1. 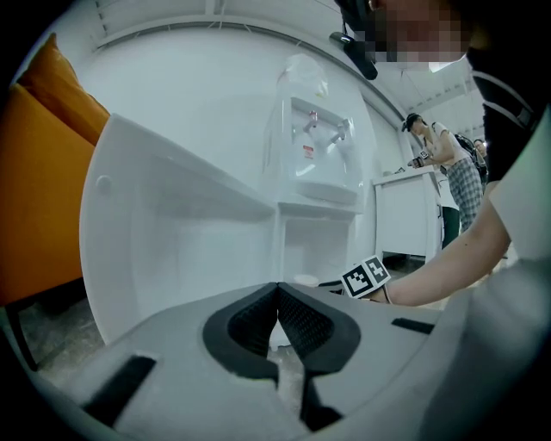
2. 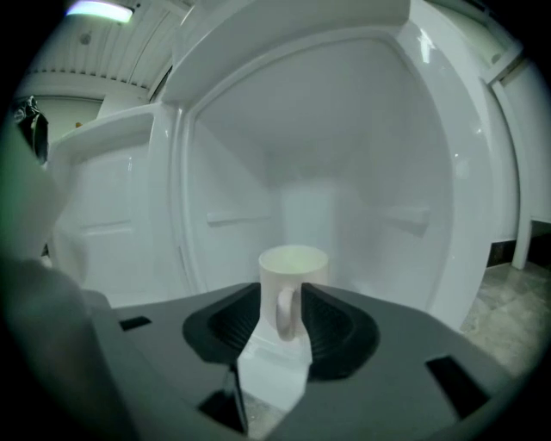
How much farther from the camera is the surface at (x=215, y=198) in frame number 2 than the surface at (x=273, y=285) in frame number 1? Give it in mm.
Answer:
68
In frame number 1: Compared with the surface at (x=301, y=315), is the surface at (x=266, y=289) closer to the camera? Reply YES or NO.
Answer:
NO.
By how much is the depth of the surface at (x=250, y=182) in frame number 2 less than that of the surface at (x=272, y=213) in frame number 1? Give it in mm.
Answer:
51
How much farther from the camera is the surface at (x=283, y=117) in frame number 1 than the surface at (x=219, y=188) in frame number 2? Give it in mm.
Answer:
134
